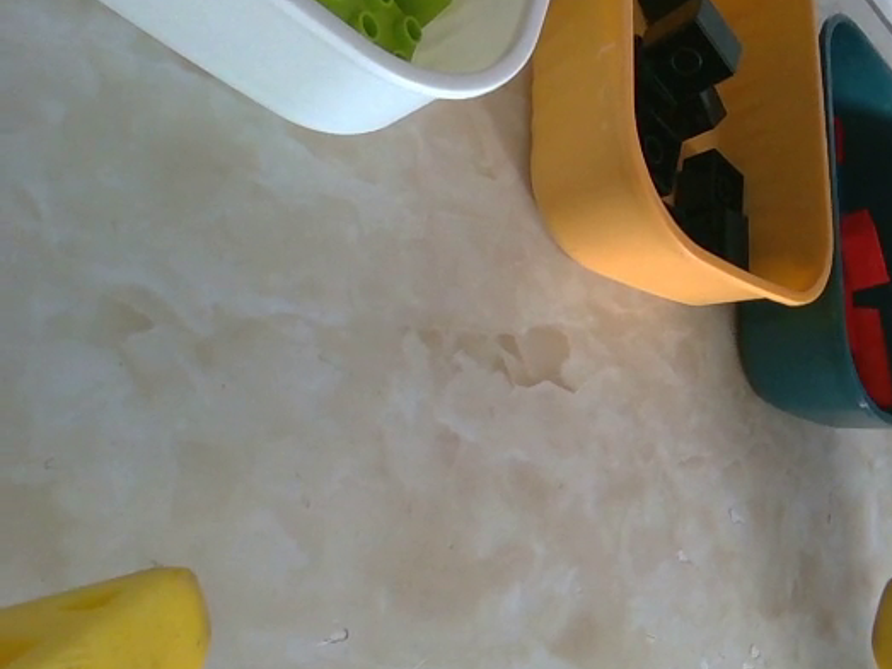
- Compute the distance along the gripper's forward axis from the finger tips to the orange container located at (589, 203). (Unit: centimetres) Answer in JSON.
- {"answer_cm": 18.9}
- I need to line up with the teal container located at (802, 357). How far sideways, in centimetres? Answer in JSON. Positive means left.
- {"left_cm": -13.7}
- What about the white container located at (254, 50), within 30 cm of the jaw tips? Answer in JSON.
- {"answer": true}
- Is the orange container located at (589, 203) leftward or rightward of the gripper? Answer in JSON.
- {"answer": "right"}
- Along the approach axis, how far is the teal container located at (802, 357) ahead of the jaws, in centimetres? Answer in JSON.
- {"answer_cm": 24.6}
